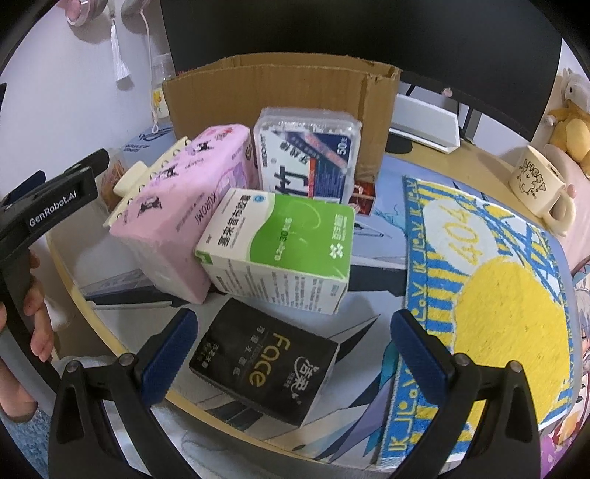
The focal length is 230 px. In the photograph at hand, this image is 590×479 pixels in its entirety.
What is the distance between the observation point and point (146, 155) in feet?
0.88

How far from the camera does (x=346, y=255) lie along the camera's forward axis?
10.0 cm

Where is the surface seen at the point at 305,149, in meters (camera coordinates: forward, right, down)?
(0.110, 0.006, -0.050)

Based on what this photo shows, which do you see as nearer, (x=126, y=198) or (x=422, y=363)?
(x=422, y=363)

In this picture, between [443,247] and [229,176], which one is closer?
[229,176]

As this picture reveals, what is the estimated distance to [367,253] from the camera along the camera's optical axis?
0.518ft

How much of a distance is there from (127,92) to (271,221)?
0.48m

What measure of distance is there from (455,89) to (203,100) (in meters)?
0.30

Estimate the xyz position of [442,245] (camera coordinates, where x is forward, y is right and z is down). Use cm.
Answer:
(15.8, 12.2, 0.1)

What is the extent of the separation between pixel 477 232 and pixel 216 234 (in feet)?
0.74

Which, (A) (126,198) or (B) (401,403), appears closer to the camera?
(B) (401,403)

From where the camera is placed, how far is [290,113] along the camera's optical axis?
10.9 centimetres

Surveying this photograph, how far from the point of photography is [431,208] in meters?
0.18

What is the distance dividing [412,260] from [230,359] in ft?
0.45

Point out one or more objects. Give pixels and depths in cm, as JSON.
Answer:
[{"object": "green box", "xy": [280, 254], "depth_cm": 10.1}, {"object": "black Face box", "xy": [264, 363], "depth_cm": 9.6}, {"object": "cardboard box", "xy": [280, 92], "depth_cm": 14.3}]

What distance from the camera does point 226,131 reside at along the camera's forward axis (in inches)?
5.32

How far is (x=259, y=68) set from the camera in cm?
13.0

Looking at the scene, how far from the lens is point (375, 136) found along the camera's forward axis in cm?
15.1
